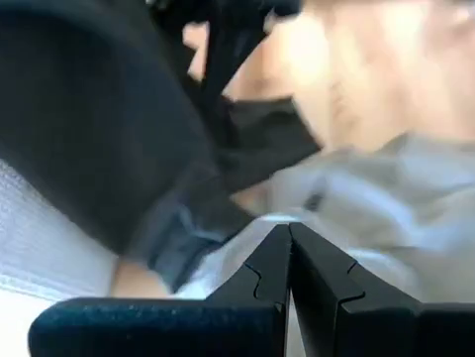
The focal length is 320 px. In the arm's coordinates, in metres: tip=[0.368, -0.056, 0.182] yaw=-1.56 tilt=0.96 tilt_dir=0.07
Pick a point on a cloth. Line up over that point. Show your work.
Cloth: at (382, 207)
Spot straight below the gripper: (288, 333)
Error right in the image ≈ 0.087 m
Error up in the image ≈ 0.092 m
Image right, in the arm's axes = (cos(yaw), sin(yaw)) = (cos(-1.56), sin(-1.56)) = (0.011, -1.000)
Image up, in the arm's axes = (-sin(yaw), cos(yaw)) = (1.000, 0.011)
Move = error right × image right + error up × image up = 0.087 × (0.011, -1.000) + 0.092 × (1.000, 0.011) = (0.093, -0.086) m
Goal = tip + move = (0.368, -0.056) + (0.093, -0.086) = (0.461, -0.142) m
Length of the move = √(0.093² + (-0.086)²) = 0.127 m
Lined up already (within 0.02 m)? 0.127 ≥ 0.02, so no
